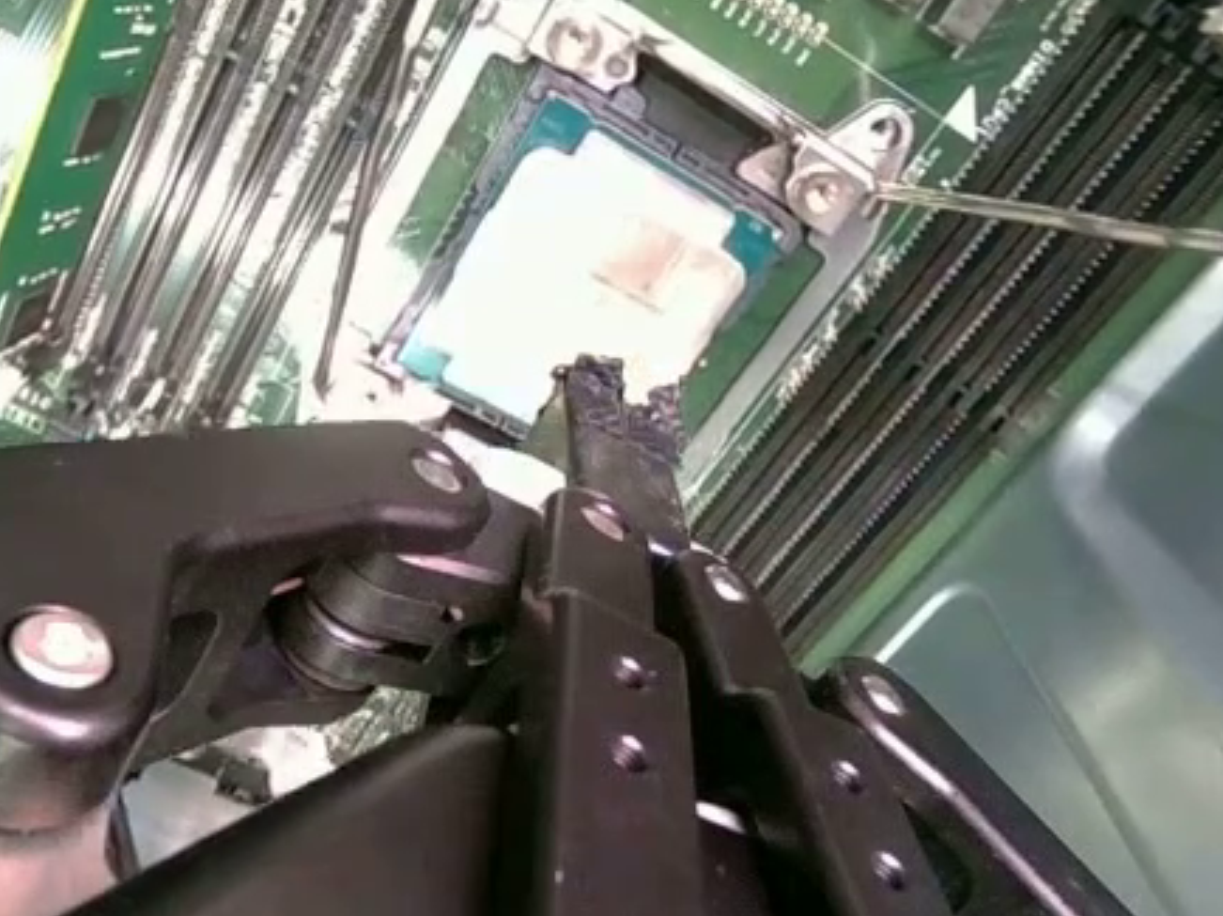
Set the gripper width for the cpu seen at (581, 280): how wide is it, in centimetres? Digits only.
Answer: 4
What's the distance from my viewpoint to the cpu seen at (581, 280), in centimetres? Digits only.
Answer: 18
